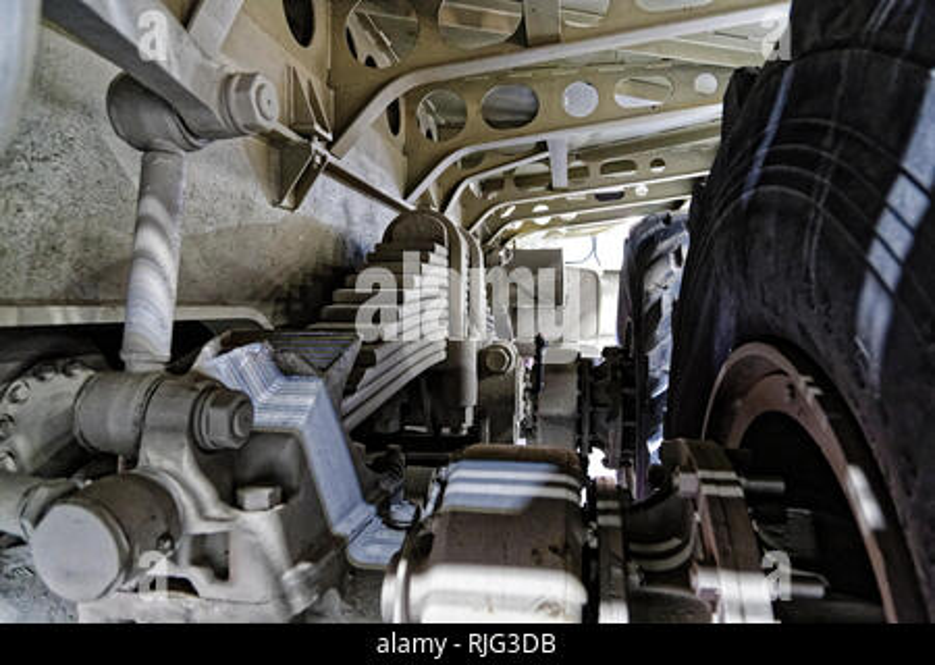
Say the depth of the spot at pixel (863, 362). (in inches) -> 17.9in
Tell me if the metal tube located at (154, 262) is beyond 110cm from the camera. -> no
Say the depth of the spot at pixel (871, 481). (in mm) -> 439mm
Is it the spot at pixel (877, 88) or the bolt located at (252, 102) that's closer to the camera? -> the spot at pixel (877, 88)
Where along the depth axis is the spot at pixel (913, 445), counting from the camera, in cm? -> 41.4cm
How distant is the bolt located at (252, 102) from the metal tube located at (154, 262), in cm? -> 22.9cm
